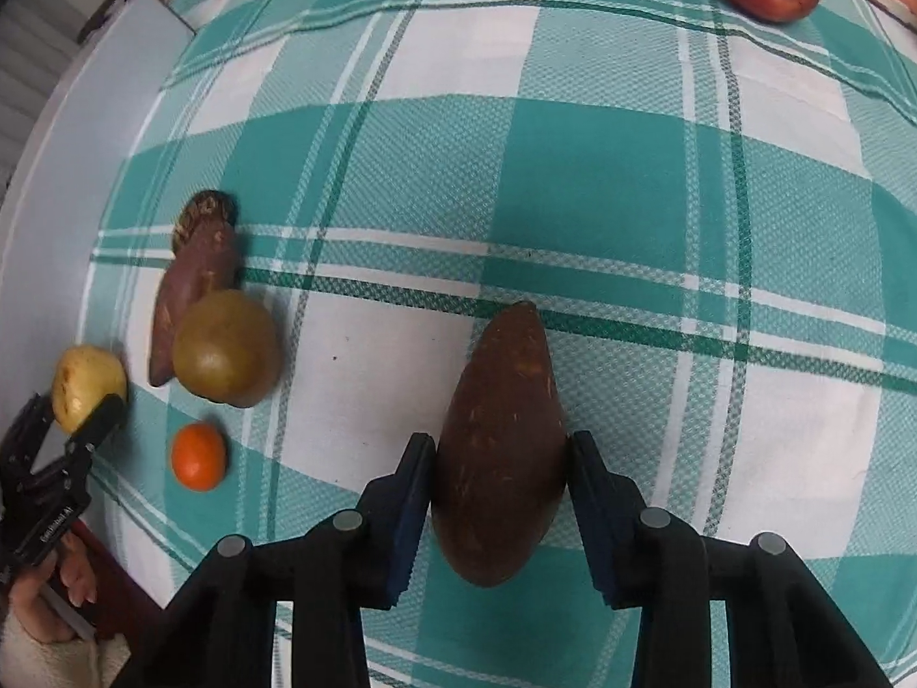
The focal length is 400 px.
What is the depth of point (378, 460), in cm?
14.6
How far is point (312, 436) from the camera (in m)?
0.15
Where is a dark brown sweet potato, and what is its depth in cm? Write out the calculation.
Location: (500, 449)
Edge pixels: (440, 437), (565, 450)
Apparent size = √((565 - 440)² + (450 - 437)²) = 126 px
True size ≈ 3.5 cm
Distance = focal length × true size / apparent size = 400 × 3.5 / 126 = 11.1 cm
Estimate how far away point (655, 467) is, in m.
0.13
